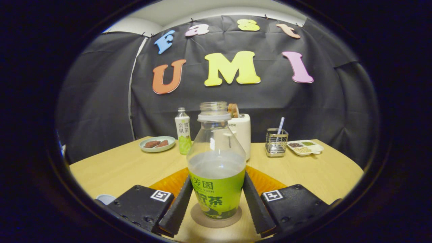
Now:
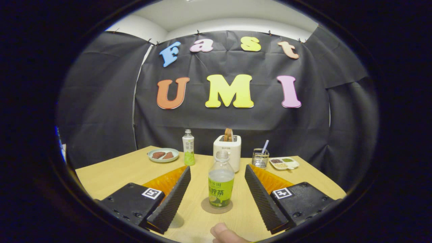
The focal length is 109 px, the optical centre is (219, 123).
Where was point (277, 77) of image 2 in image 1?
[282, 53]
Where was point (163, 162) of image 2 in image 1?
[155, 151]
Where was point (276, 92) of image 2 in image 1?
[284, 67]
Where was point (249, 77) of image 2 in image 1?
[252, 53]
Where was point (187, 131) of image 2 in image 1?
[180, 109]
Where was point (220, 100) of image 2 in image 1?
[221, 78]
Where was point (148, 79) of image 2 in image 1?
[143, 68]
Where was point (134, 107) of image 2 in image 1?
[130, 97]
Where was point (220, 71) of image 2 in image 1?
[218, 50]
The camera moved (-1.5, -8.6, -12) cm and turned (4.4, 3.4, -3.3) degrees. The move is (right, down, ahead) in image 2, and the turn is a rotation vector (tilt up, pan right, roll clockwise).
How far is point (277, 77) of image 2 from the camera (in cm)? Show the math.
In image 1: (282, 53)
Lens distortion: too large to triangulate
Depth: about 66.6 cm
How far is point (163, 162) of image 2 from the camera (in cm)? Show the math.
In image 1: (155, 151)
Lens distortion: too large to triangulate
Depth: about 52.5 cm
